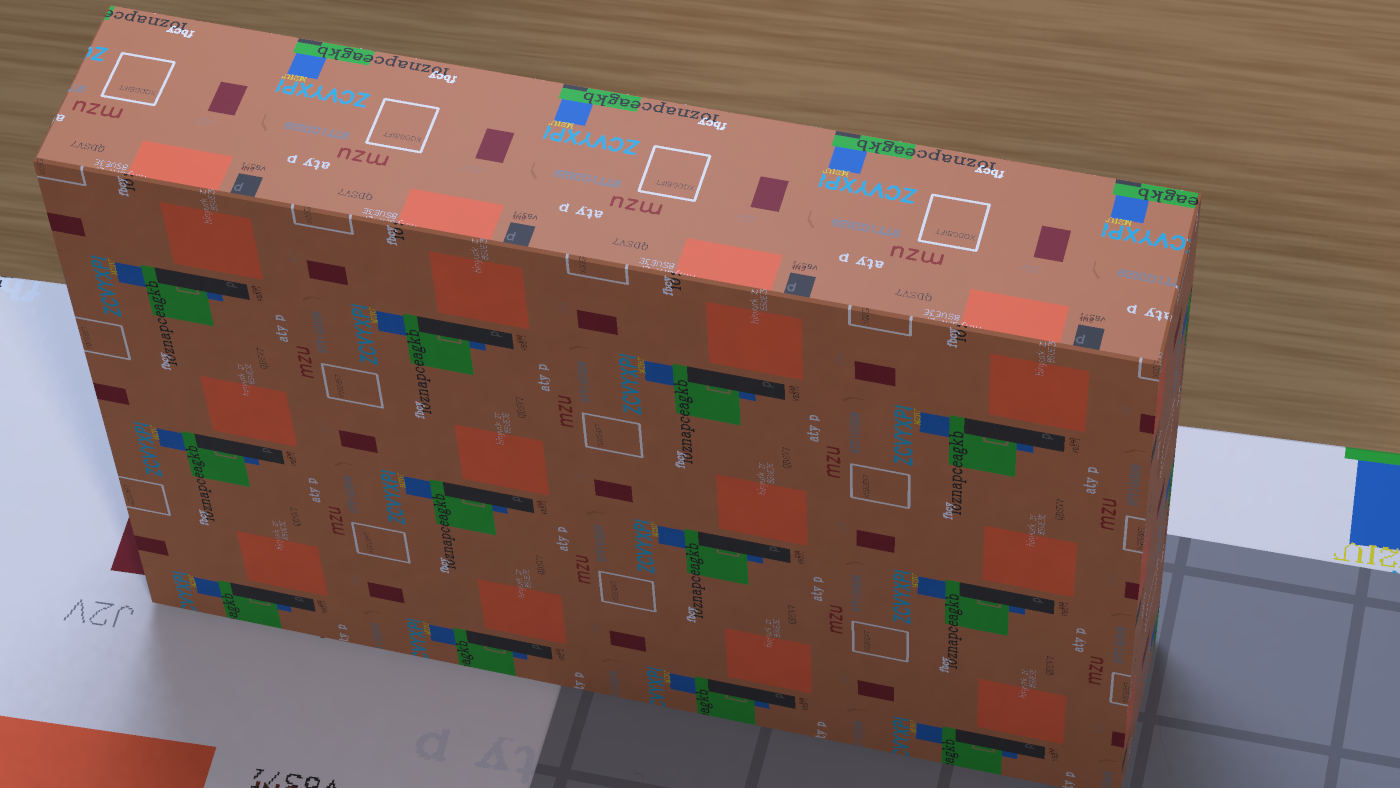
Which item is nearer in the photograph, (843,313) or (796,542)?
(843,313)

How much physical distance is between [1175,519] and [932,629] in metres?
0.130

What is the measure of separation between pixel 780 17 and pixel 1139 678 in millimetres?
1178

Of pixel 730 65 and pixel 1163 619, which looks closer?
pixel 1163 619

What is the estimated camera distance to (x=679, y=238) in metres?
0.920

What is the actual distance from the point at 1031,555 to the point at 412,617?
0.646 feet

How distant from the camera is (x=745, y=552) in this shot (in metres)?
0.998

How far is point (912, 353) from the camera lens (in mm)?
912

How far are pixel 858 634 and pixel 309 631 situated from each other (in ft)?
0.566

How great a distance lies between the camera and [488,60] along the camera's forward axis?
2162mm

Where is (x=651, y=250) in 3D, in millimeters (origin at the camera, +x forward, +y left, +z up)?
(918, 12, 35)

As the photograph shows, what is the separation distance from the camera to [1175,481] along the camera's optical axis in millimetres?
1113

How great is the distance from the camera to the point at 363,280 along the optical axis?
3.109 feet

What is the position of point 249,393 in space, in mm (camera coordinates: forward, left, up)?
(1001, 120, 0)

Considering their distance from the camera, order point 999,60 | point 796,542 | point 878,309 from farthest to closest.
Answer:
point 999,60 → point 796,542 → point 878,309

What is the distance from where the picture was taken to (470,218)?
3.040ft

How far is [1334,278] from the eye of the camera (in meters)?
2.039

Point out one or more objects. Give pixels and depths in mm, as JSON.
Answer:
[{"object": "box", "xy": [631, 390], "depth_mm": 955}]
